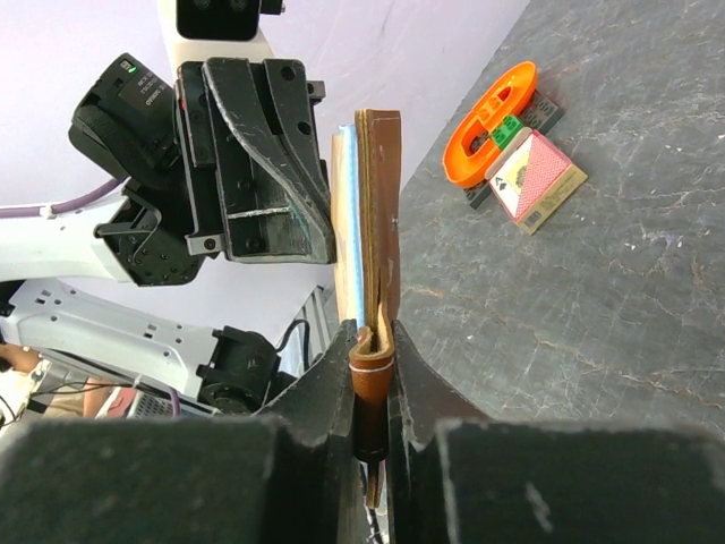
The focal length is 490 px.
Query: Report the depth value at the spot at column 495, row 230. Answer in centimetres. A rough figure will do. Reply in plain English.
Result: Looks like 46 centimeters.
Query: In this picture, how far from the camera is the spot at column 535, row 521, in centimetres? A rough figure will do. Reply in plain English.
Result: I'd say 3 centimeters.
Query: How far is the spot at column 122, row 115 from where the picture was taken, in centimetres? A rough figure will do. Reply in plain English.
Result: It's 30 centimeters away.
